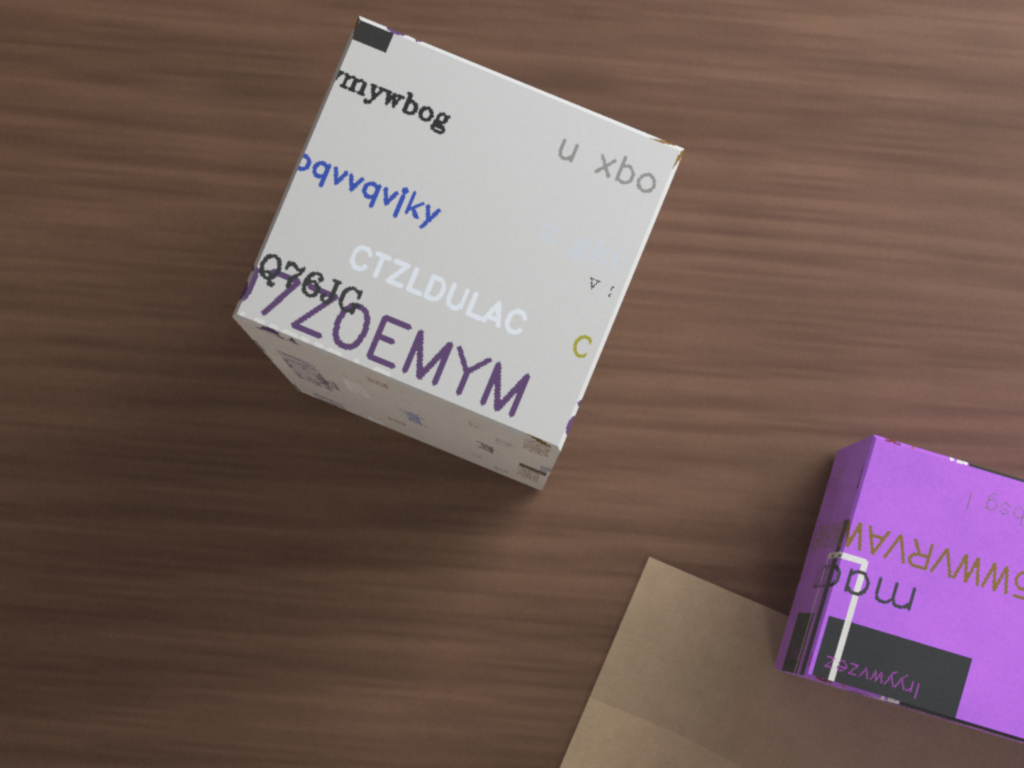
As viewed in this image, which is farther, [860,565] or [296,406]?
[296,406]

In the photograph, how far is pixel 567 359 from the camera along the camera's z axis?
23.23 inches

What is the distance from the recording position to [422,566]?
0.80 m

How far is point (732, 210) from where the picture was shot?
31.65 inches

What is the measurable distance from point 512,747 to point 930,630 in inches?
5.26

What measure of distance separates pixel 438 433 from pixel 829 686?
148 millimetres

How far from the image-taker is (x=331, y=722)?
792 mm

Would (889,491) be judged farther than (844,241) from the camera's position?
No

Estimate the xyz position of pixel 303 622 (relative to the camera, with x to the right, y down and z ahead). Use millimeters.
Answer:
(-57, 66, 794)

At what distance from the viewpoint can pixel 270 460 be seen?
0.80 metres

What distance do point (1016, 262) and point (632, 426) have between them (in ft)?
0.38

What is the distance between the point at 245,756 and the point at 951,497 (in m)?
0.21

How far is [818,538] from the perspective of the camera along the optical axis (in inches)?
30.64

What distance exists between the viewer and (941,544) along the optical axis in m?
0.72

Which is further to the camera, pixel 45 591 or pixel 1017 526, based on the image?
pixel 45 591

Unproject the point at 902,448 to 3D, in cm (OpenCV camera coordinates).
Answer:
(9.8, 1.6, 72.1)

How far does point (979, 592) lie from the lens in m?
0.72
